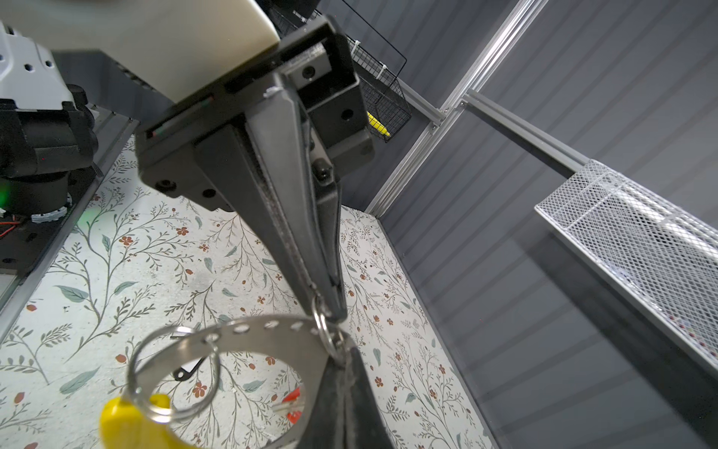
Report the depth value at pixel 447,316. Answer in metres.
0.671m.
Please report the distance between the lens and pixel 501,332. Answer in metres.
0.560m.
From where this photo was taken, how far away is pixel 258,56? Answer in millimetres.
102mm.
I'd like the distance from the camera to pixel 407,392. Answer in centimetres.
46.3cm.
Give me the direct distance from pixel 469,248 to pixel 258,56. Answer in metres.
0.679m.
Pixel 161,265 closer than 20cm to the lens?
No.
